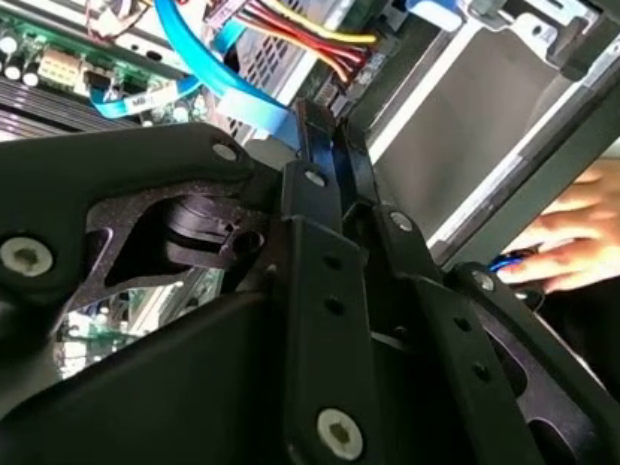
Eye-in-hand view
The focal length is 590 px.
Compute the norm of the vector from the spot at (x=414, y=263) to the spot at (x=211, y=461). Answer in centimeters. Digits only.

6.3

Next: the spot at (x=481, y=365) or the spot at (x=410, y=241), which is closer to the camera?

spot at (x=481, y=365)

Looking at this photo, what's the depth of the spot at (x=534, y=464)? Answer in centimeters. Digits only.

7.7

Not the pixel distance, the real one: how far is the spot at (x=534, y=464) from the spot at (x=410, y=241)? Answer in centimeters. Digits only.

5.4

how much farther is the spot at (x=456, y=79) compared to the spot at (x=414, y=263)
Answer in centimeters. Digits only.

16.4

